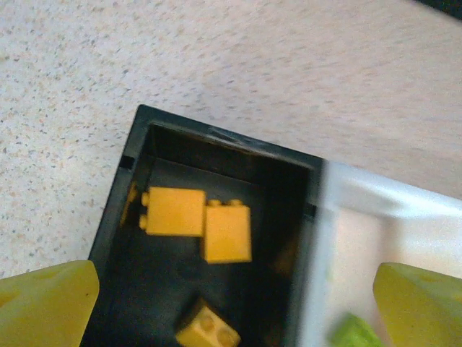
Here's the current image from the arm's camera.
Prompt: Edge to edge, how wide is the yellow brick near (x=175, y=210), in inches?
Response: 1.5 inches wide.

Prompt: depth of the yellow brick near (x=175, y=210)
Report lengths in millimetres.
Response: Approximately 194 millimetres.

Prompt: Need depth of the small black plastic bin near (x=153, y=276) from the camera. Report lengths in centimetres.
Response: It's about 21.2 centimetres away.

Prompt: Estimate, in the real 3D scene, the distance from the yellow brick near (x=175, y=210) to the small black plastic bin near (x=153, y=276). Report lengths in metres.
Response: Estimated: 0.060 metres.

